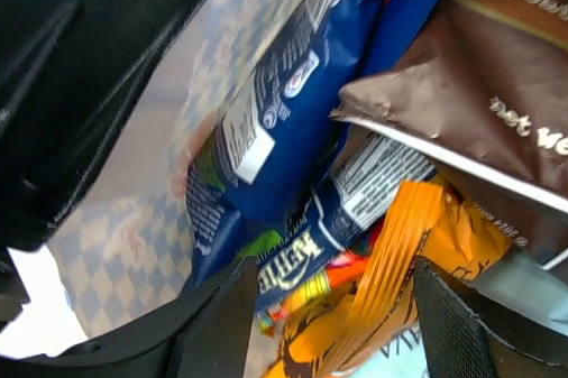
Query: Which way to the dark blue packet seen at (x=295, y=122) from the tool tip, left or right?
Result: left
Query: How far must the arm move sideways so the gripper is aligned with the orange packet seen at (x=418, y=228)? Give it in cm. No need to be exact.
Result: right: 3 centimetres
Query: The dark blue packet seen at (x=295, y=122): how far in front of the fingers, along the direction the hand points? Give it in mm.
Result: 40 millimetres
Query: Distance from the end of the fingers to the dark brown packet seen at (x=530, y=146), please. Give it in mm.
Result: 71 millimetres
